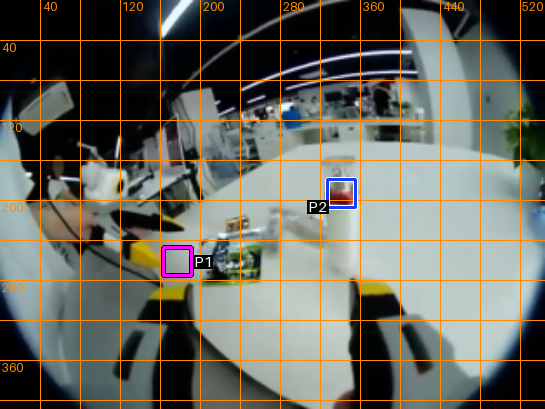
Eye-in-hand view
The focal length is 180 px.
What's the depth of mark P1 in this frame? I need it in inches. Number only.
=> 14.5
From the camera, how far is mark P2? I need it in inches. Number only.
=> 7.6
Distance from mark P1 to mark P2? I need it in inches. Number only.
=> 15.0
